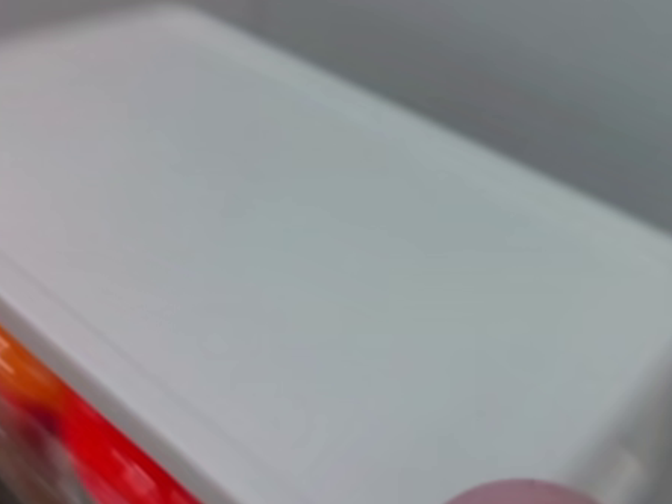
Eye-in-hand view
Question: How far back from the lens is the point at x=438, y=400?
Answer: 39 cm

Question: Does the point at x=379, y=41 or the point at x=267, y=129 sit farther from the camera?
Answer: the point at x=379, y=41

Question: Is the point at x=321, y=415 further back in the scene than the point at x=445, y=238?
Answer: no

